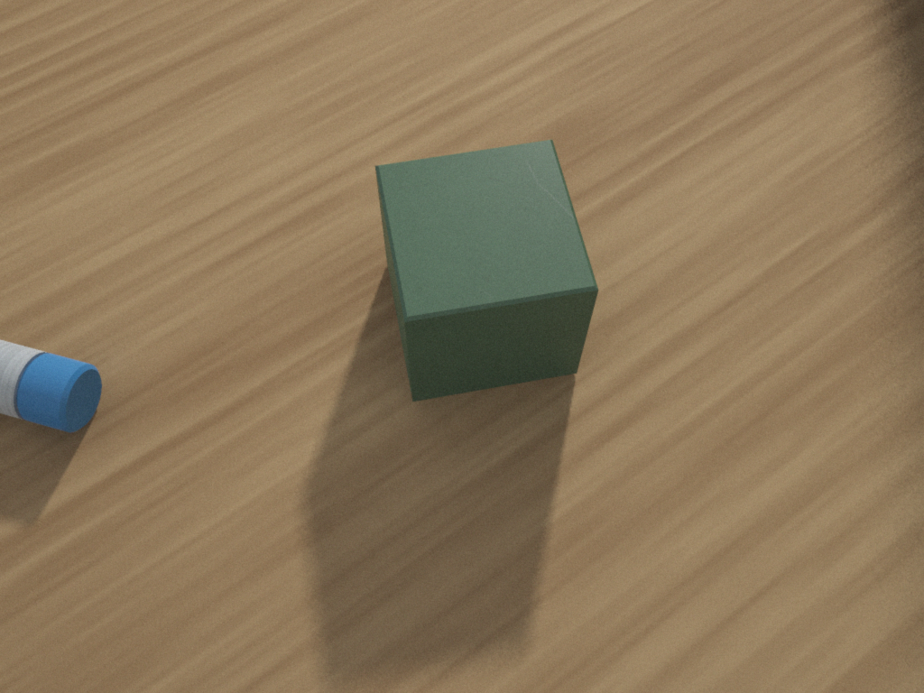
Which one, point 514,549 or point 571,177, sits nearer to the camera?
point 514,549

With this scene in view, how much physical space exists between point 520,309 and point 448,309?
1.5 cm

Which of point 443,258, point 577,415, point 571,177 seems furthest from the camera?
point 571,177

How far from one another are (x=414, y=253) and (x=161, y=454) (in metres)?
0.078

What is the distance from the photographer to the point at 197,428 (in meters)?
0.219

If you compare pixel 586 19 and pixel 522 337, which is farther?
pixel 586 19

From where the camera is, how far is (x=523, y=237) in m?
0.195

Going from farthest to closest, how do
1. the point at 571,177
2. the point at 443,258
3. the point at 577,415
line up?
the point at 571,177, the point at 577,415, the point at 443,258

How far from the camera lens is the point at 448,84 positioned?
26.9 centimetres

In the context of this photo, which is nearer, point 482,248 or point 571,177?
point 482,248

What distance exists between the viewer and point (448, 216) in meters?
0.198

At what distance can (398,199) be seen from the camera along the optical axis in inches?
7.87

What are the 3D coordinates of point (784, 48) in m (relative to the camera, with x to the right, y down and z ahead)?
(0.097, -0.090, 0.277)

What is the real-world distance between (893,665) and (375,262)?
152 mm

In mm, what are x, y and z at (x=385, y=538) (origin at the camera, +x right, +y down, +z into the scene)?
(-17, 43, 206)

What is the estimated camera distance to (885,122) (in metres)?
0.264

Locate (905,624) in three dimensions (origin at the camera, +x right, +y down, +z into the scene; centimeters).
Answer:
(9.5, 6.0, 19.8)

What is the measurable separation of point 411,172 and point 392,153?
57 millimetres

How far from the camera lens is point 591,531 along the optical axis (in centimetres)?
20.7

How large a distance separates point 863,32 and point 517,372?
16.2 centimetres

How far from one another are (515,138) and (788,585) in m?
0.137

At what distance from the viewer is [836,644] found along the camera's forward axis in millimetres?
196

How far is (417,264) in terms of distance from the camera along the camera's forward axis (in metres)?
0.192
